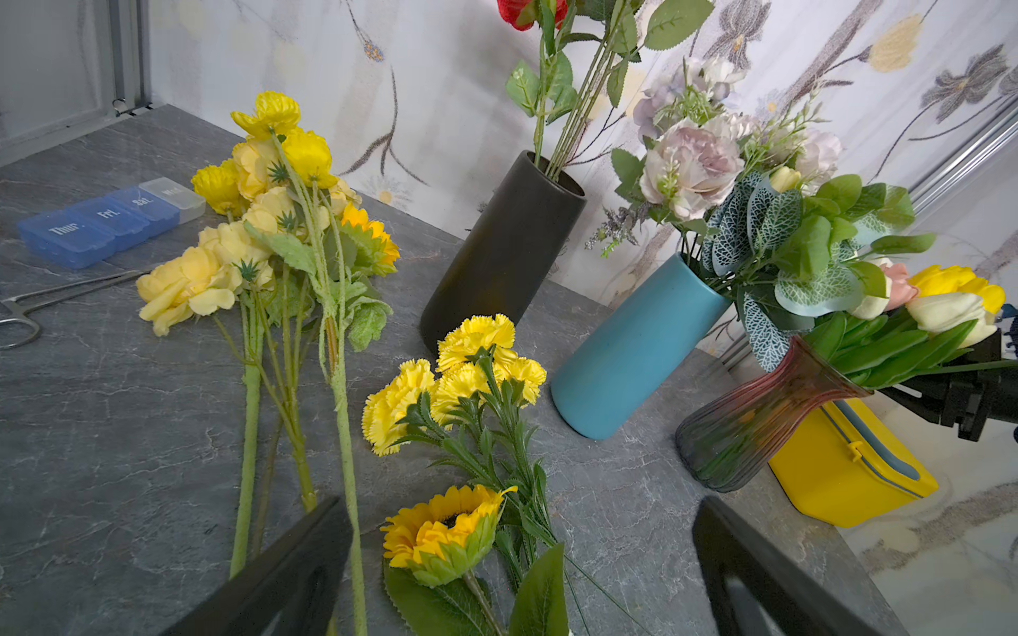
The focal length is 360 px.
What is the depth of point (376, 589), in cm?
22.4
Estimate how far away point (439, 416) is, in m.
0.32
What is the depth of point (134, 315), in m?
0.25
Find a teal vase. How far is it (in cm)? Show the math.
Location: (638, 347)
Endpoints: (567, 421), (700, 280)
Span in pixels = √((700 - 567)² + (421 - 280)²) = 194 px
Physical span ≈ 19.9 cm
Distance = focal length · physical span / span in pixels = 360 · 19.9 / 194 = 36.9 cm
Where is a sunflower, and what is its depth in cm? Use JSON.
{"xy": [440, 535], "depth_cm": 21.1}
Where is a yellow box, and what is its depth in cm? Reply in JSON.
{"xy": [850, 473], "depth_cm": 52.6}
